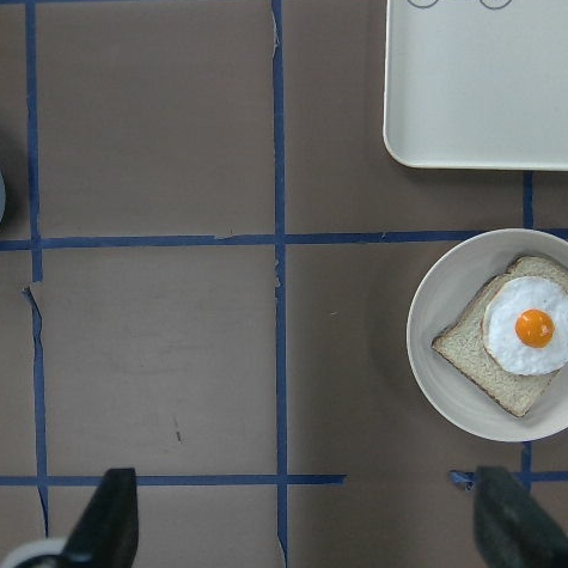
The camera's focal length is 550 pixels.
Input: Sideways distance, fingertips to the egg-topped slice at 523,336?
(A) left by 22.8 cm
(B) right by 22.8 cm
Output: (B) right by 22.8 cm
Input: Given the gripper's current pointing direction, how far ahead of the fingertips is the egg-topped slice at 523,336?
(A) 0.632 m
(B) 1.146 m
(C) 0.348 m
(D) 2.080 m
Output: (C) 0.348 m
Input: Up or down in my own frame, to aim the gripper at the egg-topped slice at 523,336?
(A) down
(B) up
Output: (A) down
